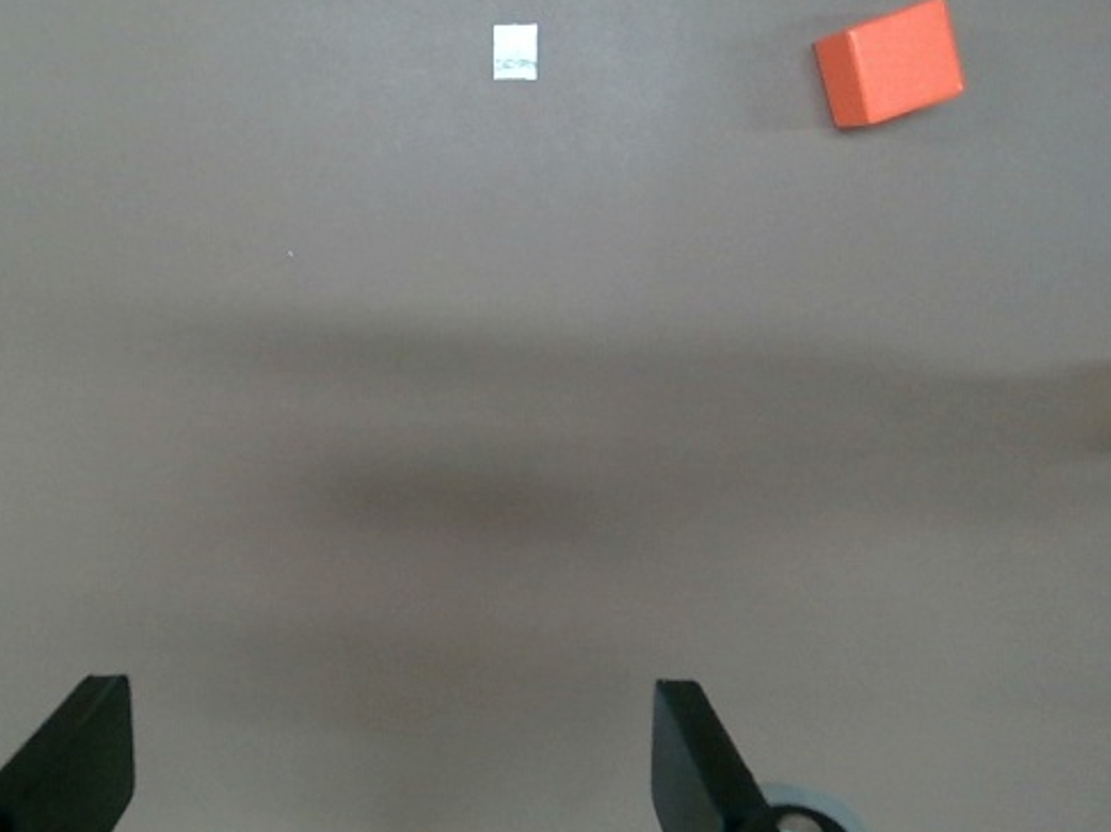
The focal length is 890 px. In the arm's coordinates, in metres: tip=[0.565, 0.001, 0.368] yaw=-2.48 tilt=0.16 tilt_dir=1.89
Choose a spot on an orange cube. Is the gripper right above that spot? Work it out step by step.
Orange cube: pixel (888, 67)
Where the gripper would land: (467, 318)
Offset right in the image ~ 0.215 m
Offset up in the image ~ 0.136 m
Image right, in the arm's axes = (cos(yaw), sin(yaw)) = (cos(-2.48), sin(-2.48)) = (-0.789, -0.614)
Image up, in the arm's axes = (-sin(yaw), cos(yaw)) = (0.614, -0.789)
Move = offset right * image right + offset up * image up = 0.215 * (-0.789, -0.614) + 0.136 * (0.614, -0.789) = (-0.086, -0.239) m
New position = tip + move = (0.565, 0.001) + (-0.086, -0.239) = (0.479, -0.238) m
Distance to move = sqrt((-0.086)**2 + (-0.239)**2) = 0.254 m
Lined up (within 0.02 m)? 0.254 >= 0.02, so no
